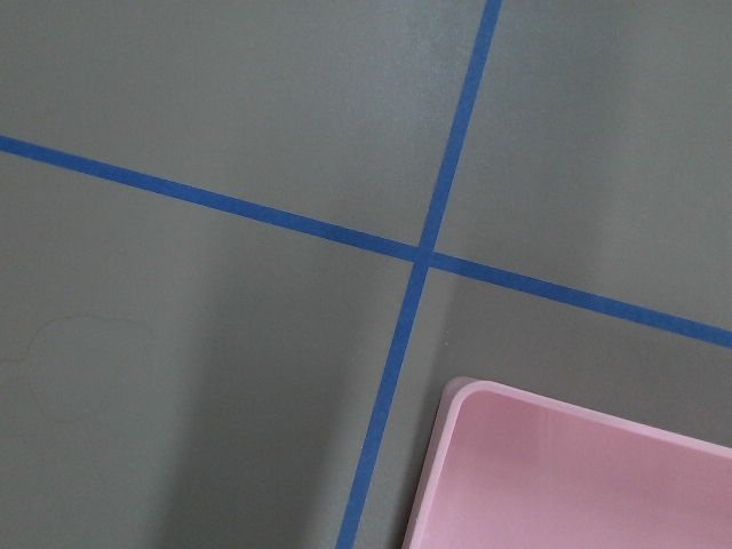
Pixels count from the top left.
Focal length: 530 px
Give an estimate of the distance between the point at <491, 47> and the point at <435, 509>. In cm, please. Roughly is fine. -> 29 centimeters
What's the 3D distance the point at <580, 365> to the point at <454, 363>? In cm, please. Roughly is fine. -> 8 centimeters
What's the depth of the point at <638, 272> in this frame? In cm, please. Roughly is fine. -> 33 centimeters
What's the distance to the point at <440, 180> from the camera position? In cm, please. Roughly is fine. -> 34 centimeters
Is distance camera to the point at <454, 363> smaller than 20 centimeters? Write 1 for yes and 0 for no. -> 0
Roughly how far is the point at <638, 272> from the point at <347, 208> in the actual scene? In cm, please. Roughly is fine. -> 19 centimeters
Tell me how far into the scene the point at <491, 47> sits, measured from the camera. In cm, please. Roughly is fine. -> 34 centimeters
